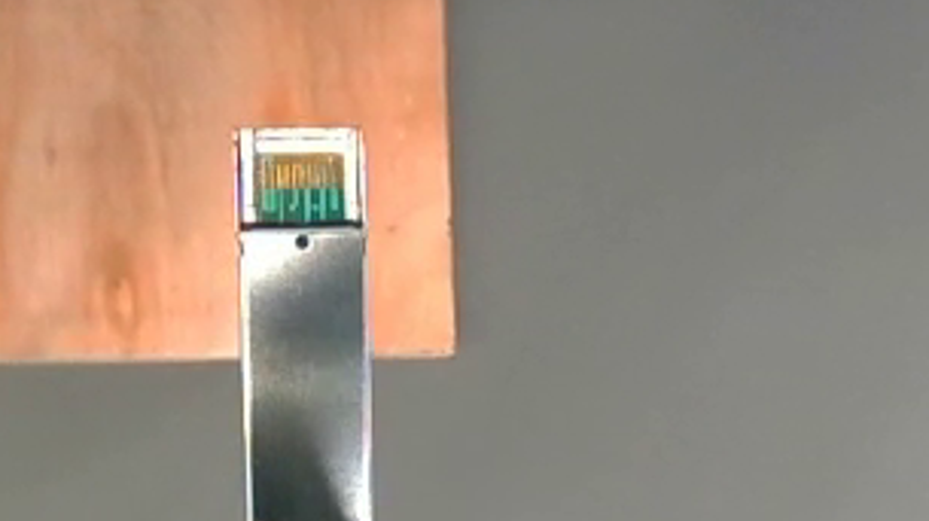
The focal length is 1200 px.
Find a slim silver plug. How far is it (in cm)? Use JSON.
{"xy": [306, 354], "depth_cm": 12.7}
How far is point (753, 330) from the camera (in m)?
0.423
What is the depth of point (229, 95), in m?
0.392
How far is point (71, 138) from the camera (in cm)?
38.3
